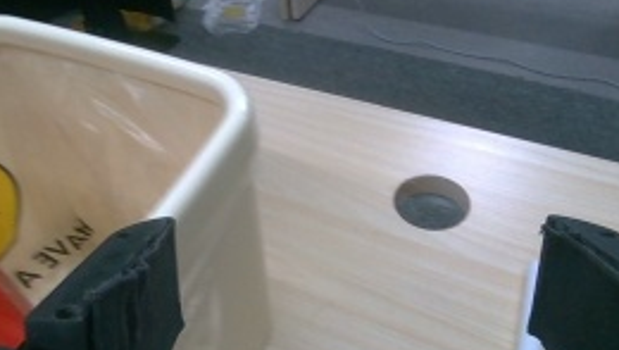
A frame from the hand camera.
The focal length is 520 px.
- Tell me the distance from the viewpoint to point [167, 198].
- About 0.15 m
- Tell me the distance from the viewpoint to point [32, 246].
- About 0.29 m
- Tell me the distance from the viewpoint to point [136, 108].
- About 0.23 m
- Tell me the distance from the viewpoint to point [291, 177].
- About 0.37 m
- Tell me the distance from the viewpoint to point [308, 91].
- About 0.44 m
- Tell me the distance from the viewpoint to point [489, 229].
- About 0.32 m
